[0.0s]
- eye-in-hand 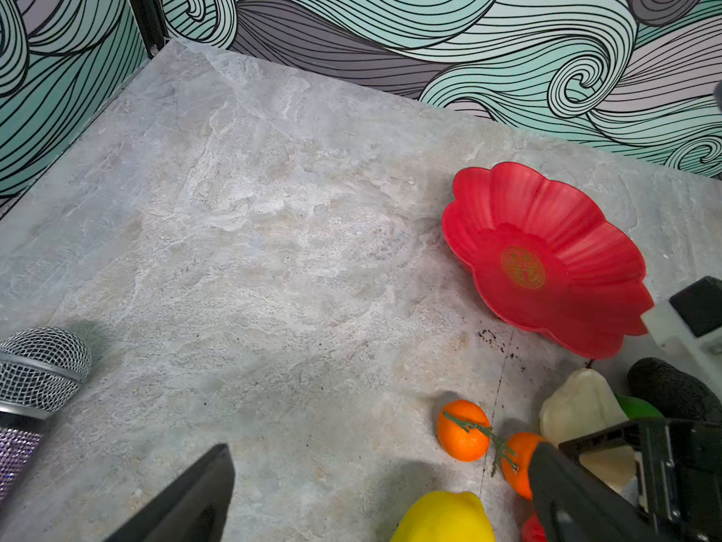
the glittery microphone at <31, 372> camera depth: 201 mm.
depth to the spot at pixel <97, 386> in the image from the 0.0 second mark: 242 mm.
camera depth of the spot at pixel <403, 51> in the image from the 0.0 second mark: 530 mm.
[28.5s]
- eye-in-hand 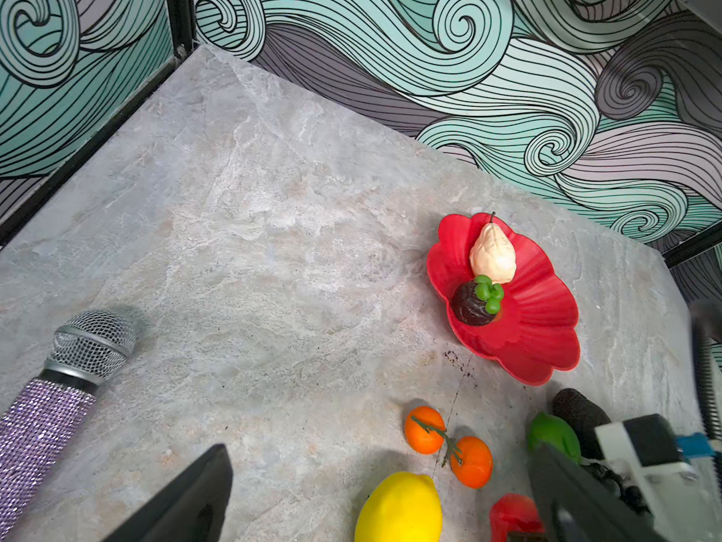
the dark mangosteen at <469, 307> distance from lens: 396 mm.
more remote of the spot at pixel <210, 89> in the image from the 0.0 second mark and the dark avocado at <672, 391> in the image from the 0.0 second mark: The spot at pixel <210, 89> in the image from the 0.0 second mark.
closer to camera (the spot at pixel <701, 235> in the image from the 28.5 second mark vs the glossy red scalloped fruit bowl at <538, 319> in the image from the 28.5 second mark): The glossy red scalloped fruit bowl at <538, 319> in the image from the 28.5 second mark.
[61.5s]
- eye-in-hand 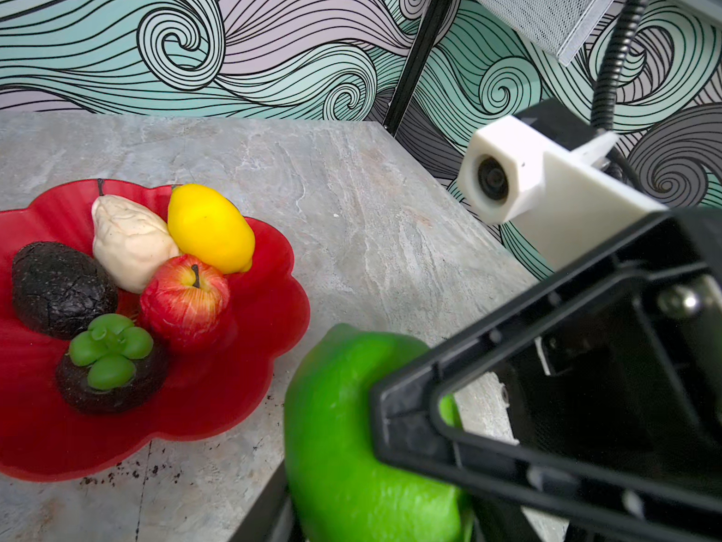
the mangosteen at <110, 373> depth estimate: 207 mm.
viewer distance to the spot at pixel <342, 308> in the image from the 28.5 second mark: 382 mm.
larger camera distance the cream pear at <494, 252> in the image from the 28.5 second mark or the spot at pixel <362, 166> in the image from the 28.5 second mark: The spot at pixel <362, 166> in the image from the 28.5 second mark.
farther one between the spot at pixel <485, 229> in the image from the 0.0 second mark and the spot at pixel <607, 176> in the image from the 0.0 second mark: The spot at pixel <607, 176> in the image from the 0.0 second mark.
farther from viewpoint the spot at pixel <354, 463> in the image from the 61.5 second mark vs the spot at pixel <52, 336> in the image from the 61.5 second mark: The spot at pixel <52, 336> in the image from the 61.5 second mark.
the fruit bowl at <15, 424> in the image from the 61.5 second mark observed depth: 195 mm.
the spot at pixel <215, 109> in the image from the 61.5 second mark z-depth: 558 mm.
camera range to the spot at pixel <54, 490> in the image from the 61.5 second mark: 209 mm.
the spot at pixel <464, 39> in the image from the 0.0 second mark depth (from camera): 510 mm.
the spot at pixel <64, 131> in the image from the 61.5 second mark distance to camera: 404 mm.
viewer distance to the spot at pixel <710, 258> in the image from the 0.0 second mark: 462 mm.
